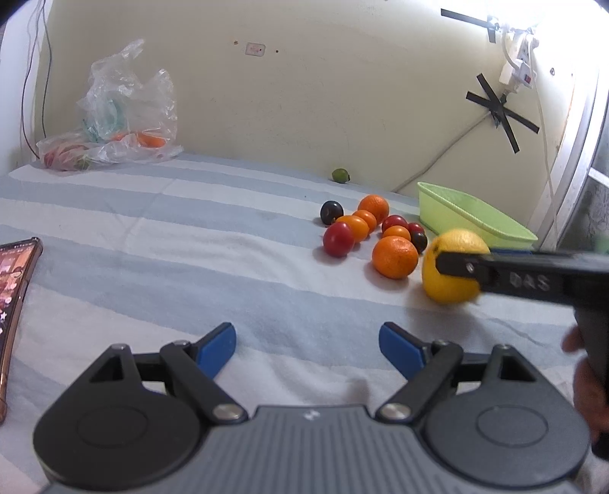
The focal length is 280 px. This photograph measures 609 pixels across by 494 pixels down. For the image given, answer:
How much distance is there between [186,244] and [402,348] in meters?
0.185

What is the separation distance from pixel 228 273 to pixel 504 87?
634mm

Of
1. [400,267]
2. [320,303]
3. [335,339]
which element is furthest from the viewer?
[400,267]

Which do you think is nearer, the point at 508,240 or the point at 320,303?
the point at 320,303

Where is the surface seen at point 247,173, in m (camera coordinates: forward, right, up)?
(0.421, -0.098, 0.137)

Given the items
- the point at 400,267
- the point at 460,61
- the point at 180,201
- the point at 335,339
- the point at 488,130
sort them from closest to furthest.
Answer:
the point at 335,339 → the point at 400,267 → the point at 180,201 → the point at 460,61 → the point at 488,130

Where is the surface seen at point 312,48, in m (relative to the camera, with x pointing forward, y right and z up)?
(0.395, 0.003, 0.373)

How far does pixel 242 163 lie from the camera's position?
476 millimetres

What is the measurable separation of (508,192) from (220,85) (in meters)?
0.673

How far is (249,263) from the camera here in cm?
21.8

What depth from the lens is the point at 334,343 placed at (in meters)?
0.170

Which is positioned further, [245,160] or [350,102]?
[245,160]

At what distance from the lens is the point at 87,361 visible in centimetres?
11.0

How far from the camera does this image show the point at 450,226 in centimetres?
34.2

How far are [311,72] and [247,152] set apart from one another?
0.192 metres

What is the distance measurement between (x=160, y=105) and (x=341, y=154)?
0.350 meters

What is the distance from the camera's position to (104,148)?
12.42 inches

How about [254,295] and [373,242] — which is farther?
[373,242]

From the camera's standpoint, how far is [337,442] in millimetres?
49

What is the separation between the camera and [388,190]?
551mm

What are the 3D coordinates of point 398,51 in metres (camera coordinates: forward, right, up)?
(0.396, 0.160, 0.384)

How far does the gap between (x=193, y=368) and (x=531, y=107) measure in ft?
2.495

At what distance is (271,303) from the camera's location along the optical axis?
0.186m
